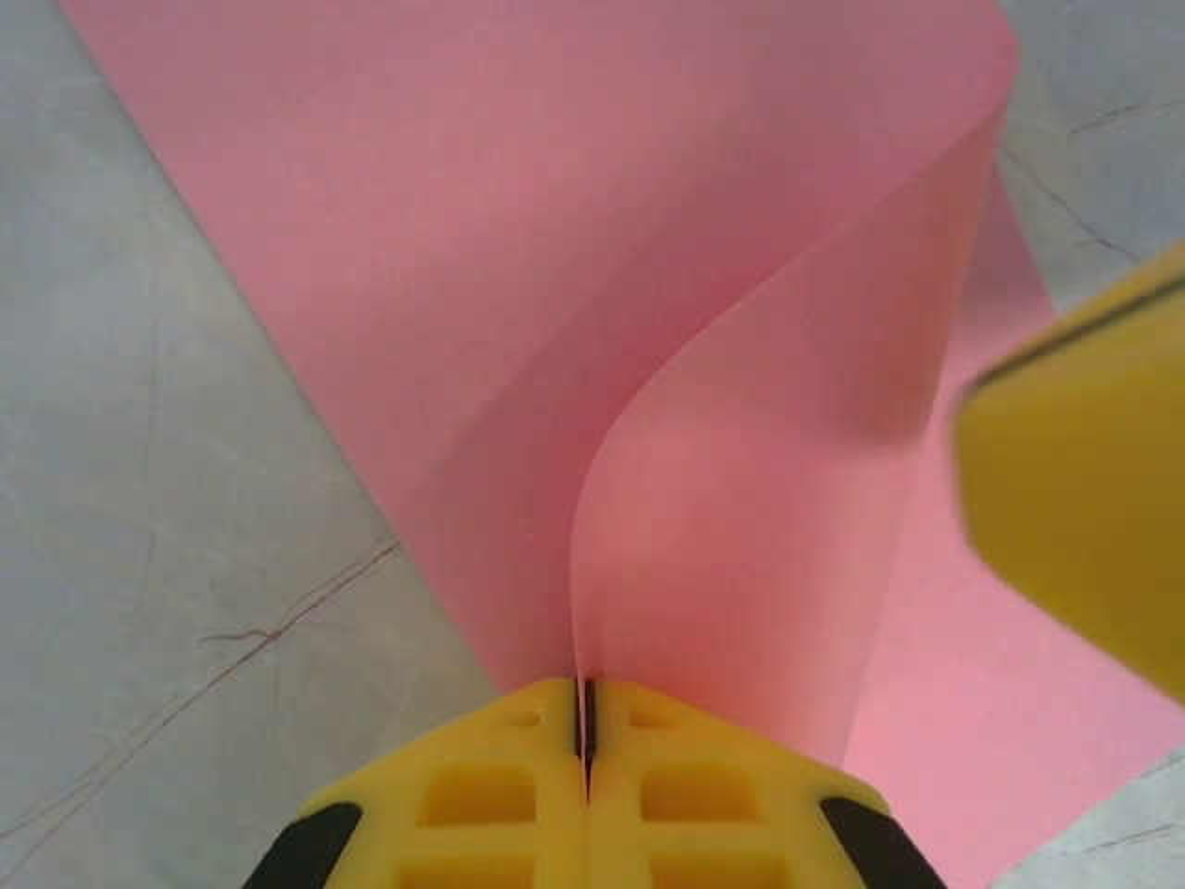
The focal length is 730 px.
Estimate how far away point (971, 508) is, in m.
0.060
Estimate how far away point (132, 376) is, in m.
0.081
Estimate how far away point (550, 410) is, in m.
0.090
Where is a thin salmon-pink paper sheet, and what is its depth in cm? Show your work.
Location: (602, 269)
Endpoints: (392, 523), (993, 147)
Span in the image = √((993 − 392)² + (523 − 147)²) = 709 px
Physical span ≈ 9.5 cm
Distance from the camera = focal length × physical span / span in the image = 730 × 9.5 / 709 = 9.8 cm
